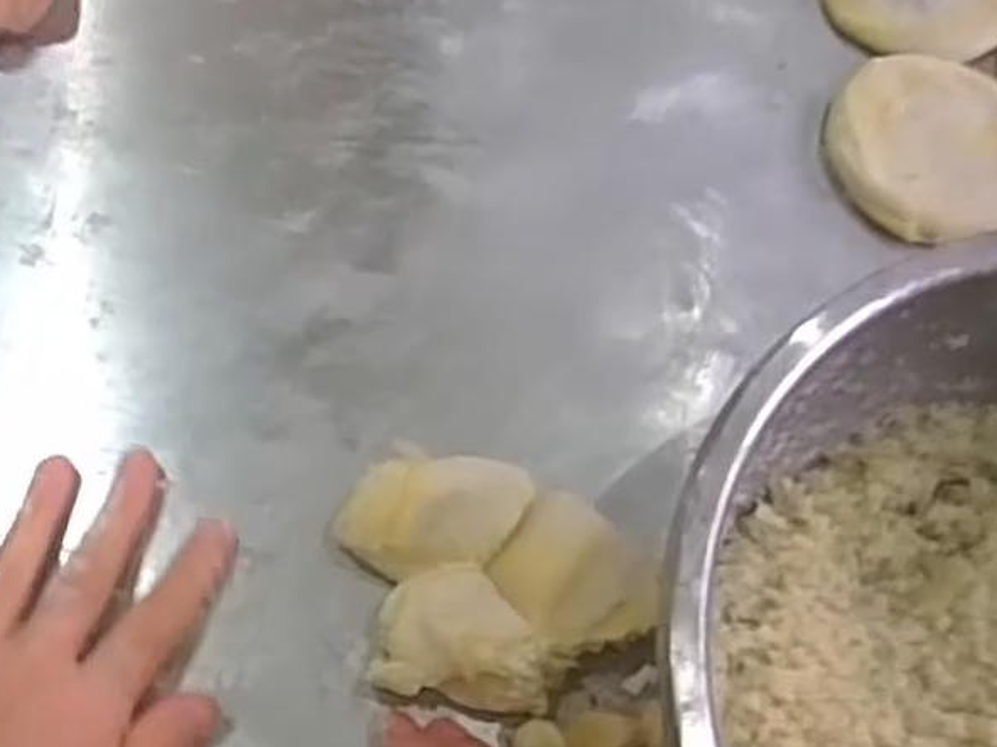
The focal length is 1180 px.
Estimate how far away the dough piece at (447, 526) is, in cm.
42.5
